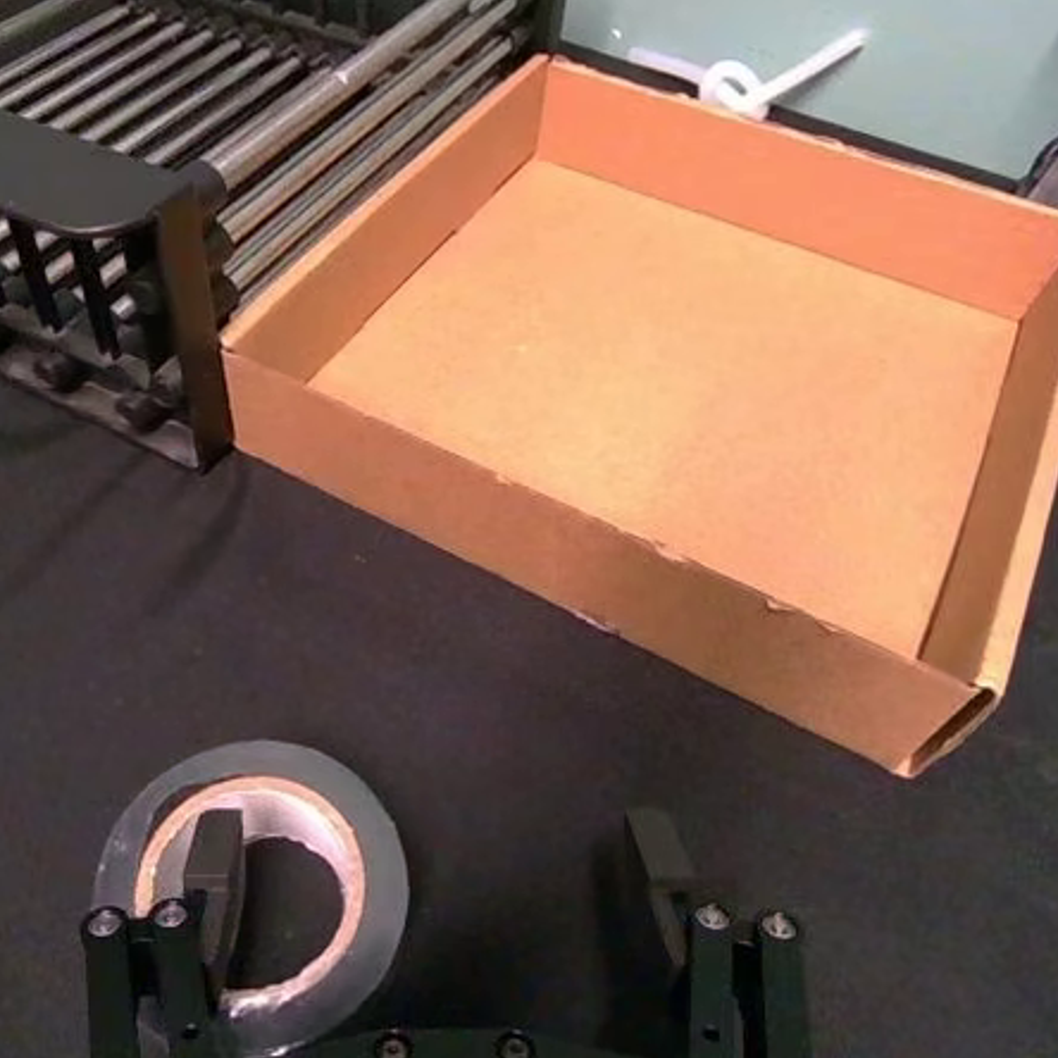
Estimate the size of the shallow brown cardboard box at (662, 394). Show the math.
Physical size ≈ 20.1 cm
Edge pixels: (284, 277), (1046, 513)
Apparent size = sqrt((1046 - 284)^2 + (513 - 277)^2) = 798 px
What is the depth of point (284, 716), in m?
0.223
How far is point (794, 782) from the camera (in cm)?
21.5
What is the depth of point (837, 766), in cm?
21.8
